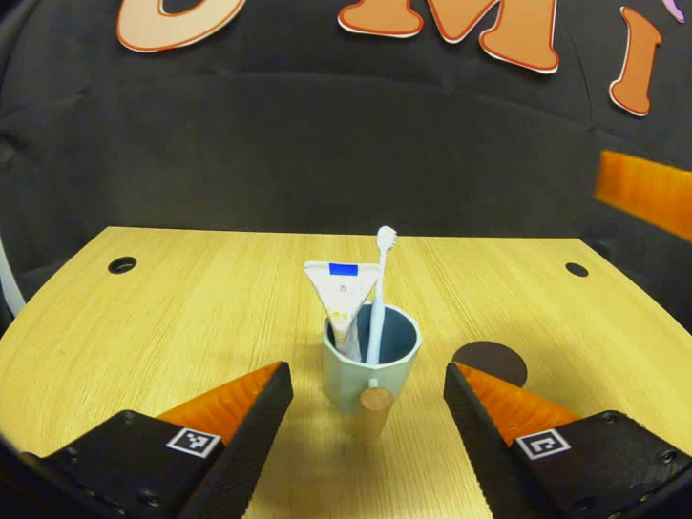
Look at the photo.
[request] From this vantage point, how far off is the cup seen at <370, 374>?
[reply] Approximately 19.2 cm
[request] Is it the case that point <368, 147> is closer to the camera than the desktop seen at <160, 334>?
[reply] No
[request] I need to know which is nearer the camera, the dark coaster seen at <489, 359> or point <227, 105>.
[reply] The dark coaster seen at <489, 359>
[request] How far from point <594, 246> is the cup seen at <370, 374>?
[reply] Approximately 75.9 cm
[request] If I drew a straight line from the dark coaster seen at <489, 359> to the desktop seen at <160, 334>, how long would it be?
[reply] Approximately 39.1 cm
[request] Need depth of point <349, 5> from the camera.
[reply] Approximately 30.3 cm
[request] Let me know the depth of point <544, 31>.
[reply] Approximately 29.0 cm
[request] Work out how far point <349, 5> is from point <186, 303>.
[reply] Approximately 54.9 cm
